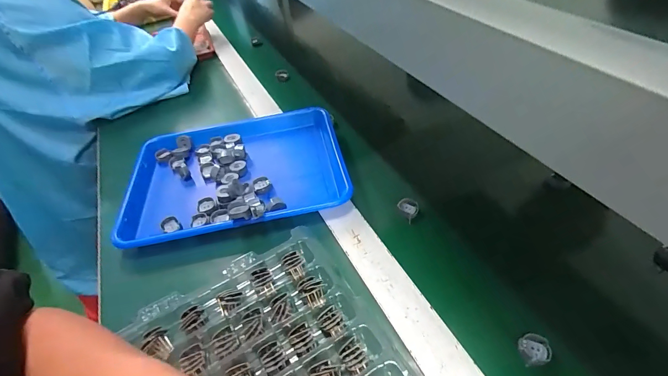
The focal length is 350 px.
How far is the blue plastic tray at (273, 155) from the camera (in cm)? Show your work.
Edges: (111, 234), (352, 183)
True size ~ 39.3 cm
Size in the image = sqrt((352 - 111)**2 + (234 - 183)**2) = 246 px
Depth = focal length * true size / size in the image = 350 * 39.3 / 246 = 55.9 cm
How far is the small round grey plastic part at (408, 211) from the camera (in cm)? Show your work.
Edges: (402, 198), (416, 216)
True size ~ 3.2 cm
Size in the image = sqrt((416 - 402)**2 + (216 - 198)**2) = 23 px
Depth = focal length * true size / size in the image = 350 * 3.2 / 23 = 48.7 cm
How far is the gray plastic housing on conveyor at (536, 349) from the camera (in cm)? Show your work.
Edges: (517, 349), (552, 350)
True size ~ 3.5 cm
Size in the image = sqrt((552 - 517)**2 + (350 - 349)**2) = 35 px
Depth = focal length * true size / size in the image = 350 * 3.5 / 35 = 35.0 cm
